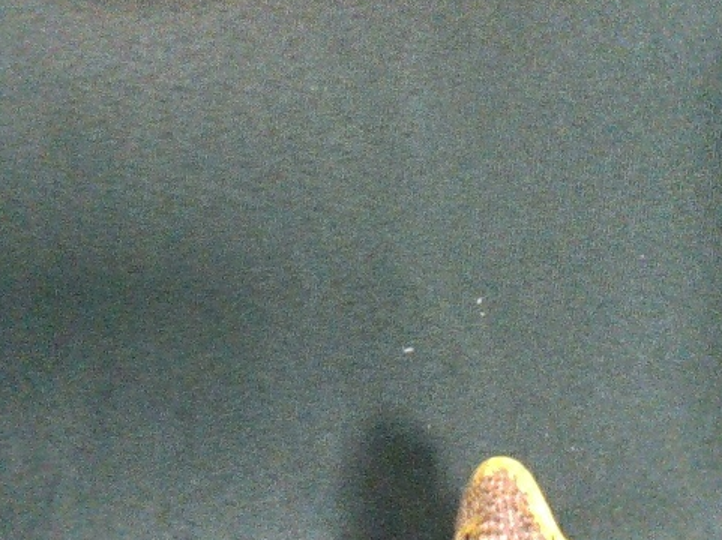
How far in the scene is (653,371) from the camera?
23.1cm

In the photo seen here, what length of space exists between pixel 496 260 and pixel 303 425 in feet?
0.210

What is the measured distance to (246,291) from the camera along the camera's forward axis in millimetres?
231

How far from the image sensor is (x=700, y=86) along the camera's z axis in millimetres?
227

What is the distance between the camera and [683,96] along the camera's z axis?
0.747 feet

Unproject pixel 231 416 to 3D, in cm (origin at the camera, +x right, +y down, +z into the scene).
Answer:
(-3.3, 3.7, 23.2)

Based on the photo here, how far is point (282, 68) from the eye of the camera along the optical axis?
0.747 ft

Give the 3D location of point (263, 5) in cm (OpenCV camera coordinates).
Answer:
(-2.4, -6.6, 22.7)

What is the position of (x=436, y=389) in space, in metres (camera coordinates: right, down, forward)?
(0.019, 0.030, 0.232)

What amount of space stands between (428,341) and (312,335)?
2.9cm

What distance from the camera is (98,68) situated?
228 mm

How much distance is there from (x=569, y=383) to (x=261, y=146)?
0.320 feet

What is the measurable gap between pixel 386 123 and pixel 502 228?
0.039 meters

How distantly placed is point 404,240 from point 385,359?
3.0 cm

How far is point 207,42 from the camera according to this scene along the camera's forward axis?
227mm

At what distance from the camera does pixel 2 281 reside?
230 millimetres

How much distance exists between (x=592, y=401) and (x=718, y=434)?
32 millimetres

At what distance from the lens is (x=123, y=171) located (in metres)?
0.229
